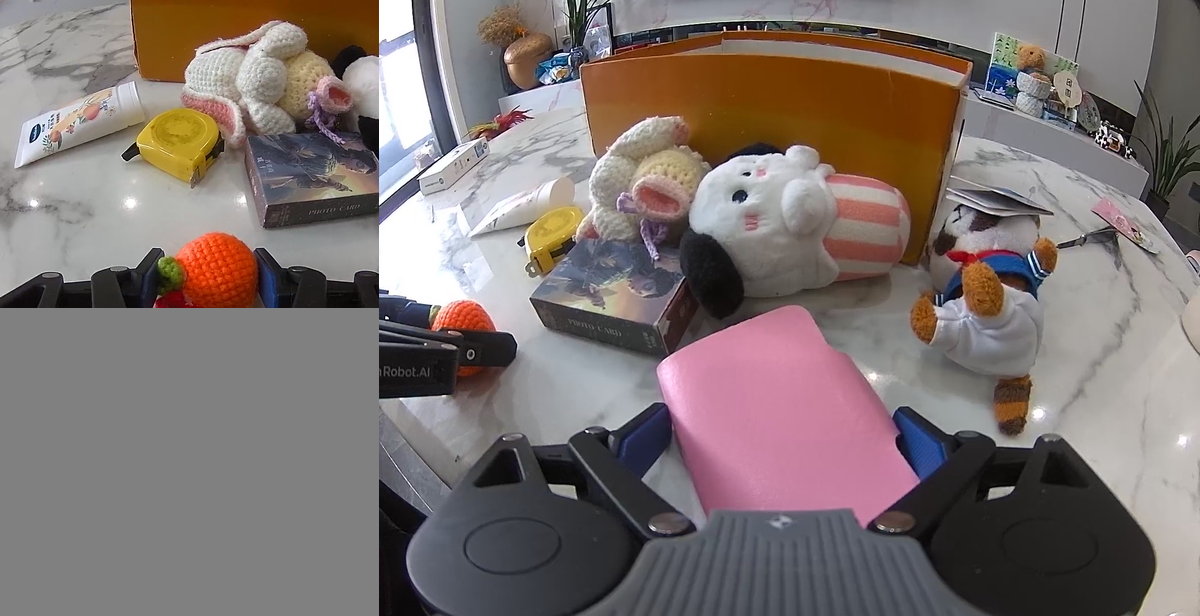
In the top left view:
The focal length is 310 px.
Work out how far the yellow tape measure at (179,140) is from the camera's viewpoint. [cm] 20.0
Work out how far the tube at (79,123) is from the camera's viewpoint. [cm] 22.3
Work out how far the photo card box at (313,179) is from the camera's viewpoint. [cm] 16.4
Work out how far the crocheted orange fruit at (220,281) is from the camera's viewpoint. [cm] 11.1
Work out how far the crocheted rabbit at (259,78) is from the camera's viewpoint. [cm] 17.9
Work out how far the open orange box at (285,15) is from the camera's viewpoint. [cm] 21.3
